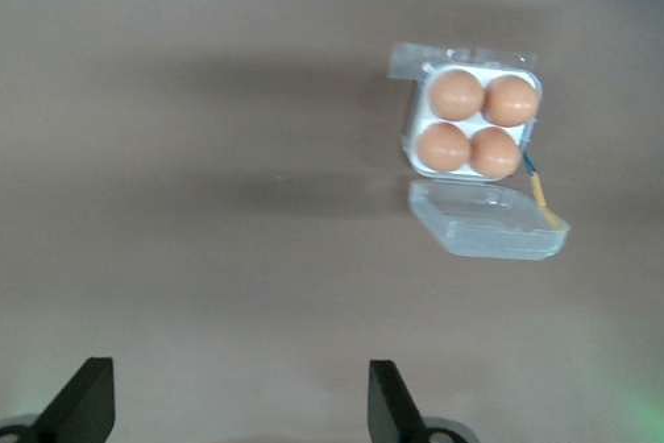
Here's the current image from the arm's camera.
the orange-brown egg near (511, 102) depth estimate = 40.7 cm
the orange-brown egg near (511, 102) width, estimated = 4.0 cm
